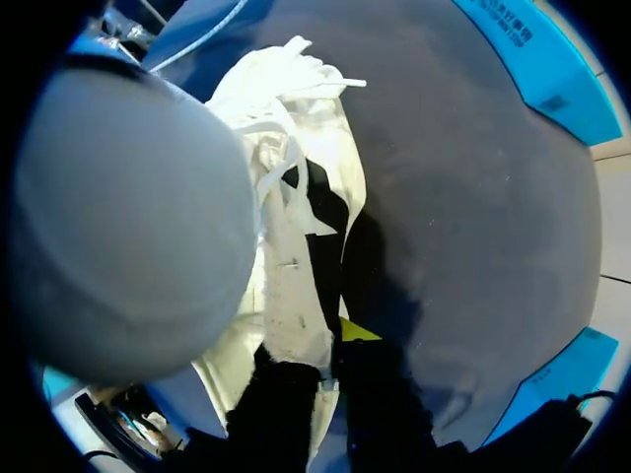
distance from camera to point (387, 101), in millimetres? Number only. 148
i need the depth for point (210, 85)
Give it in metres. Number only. 0.154
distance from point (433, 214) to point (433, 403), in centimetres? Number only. 21.4
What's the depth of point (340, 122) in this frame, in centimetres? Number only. 14.6
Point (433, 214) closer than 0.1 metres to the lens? no
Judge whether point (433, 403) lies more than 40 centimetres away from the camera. no
